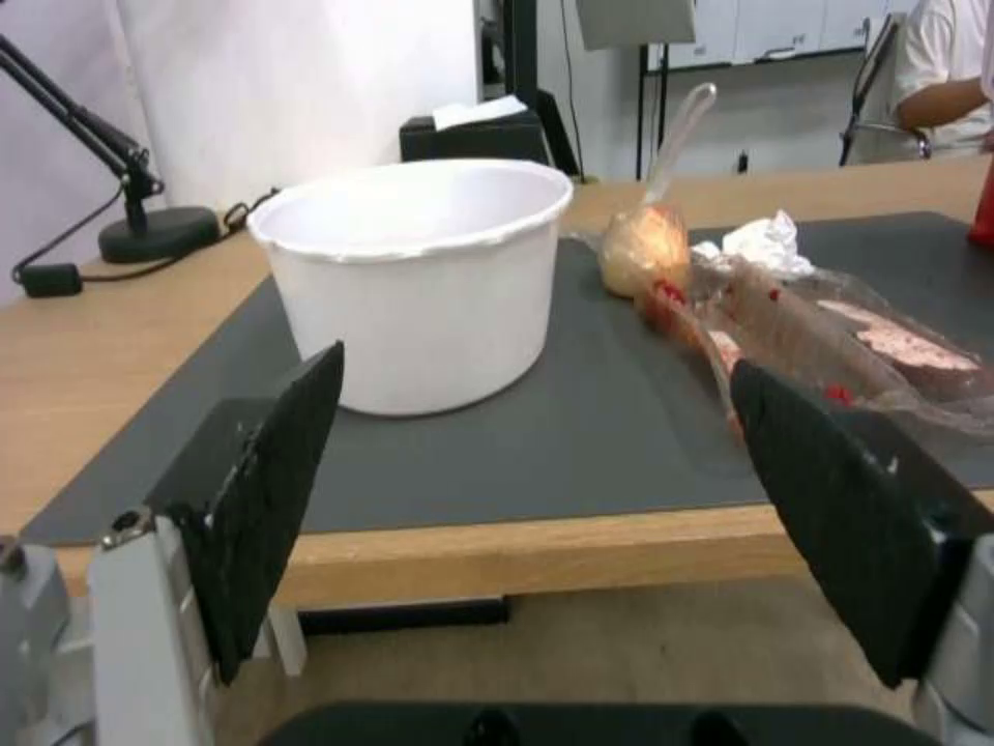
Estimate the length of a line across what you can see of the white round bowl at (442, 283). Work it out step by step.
Real size ~ 17.8 cm
Endpoints: (284, 308), (553, 266)
Size in pixels = sqrt((553 - 284)**2 + (308 - 266)**2) = 272 px
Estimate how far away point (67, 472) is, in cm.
31.7
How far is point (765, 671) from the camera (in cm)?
106.1
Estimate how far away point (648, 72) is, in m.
2.593
